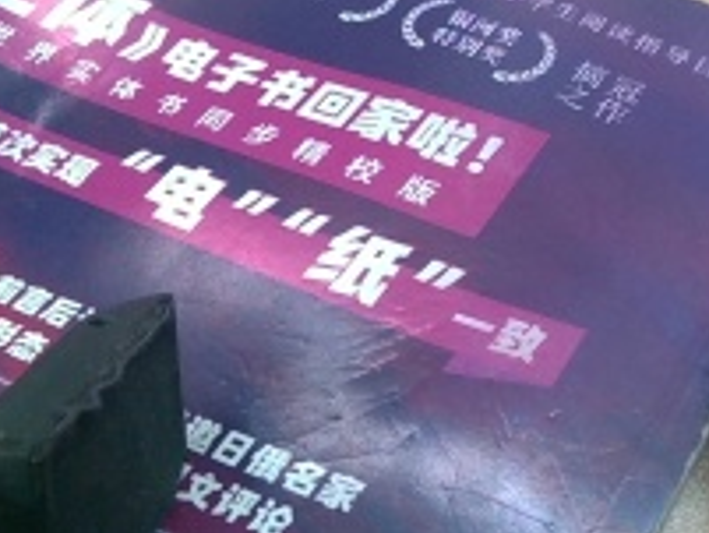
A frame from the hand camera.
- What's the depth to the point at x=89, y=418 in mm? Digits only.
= 63
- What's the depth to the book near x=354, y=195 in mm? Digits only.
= 121
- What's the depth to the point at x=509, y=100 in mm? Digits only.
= 127
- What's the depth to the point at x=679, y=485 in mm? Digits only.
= 90
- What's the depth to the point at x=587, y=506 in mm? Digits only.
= 90
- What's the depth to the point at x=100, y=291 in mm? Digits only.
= 117
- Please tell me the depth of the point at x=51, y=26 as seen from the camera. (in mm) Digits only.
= 147
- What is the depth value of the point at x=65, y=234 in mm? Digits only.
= 123
